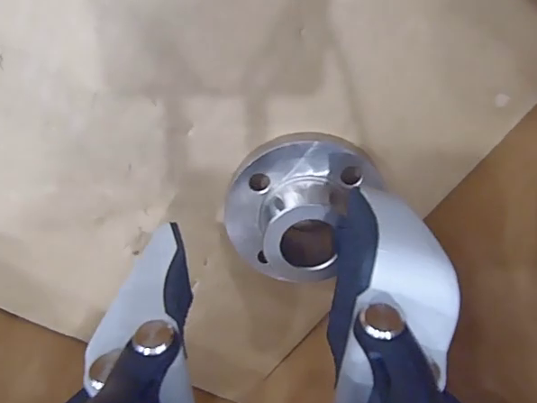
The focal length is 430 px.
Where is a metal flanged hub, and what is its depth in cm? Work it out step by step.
Pixel: (286, 204)
Edge pixels: (258, 271), (331, 137)
Apparent size = sqrt((331 - 258)**2 + (271 - 137)**2) = 153 px
Physical size ~ 5.3 cm
Distance = focal length * physical size / apparent size = 430 * 5.3 / 153 = 14.9 cm
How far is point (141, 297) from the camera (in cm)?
9.8
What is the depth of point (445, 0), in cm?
11.5
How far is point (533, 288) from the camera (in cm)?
10.2
